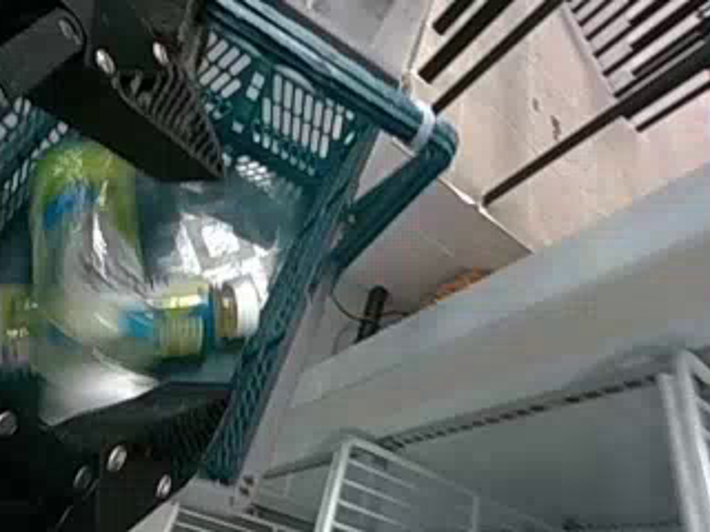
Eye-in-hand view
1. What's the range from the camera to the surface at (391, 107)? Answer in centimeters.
About 18.9cm.
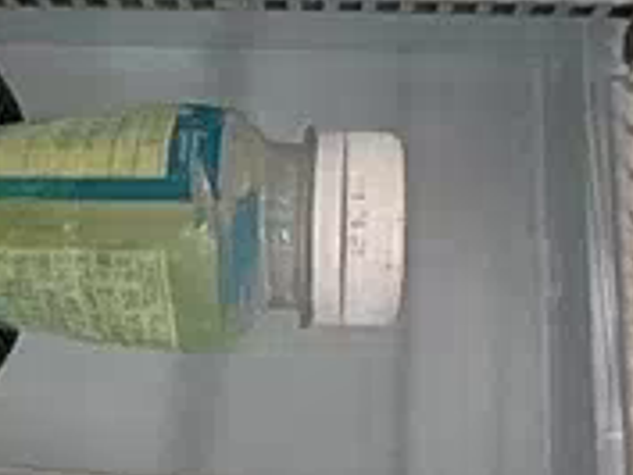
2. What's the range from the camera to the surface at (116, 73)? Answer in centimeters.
About 31.7cm.
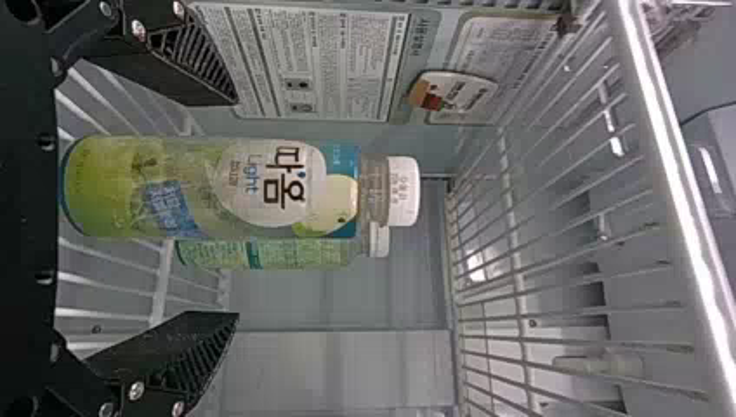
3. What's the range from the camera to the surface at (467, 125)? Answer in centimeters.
About 36.7cm.
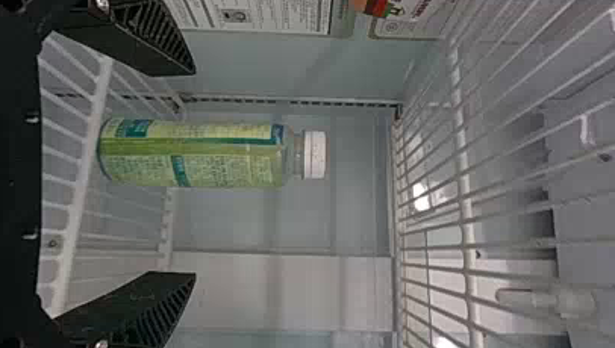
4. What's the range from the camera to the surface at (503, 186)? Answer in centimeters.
About 18.5cm.
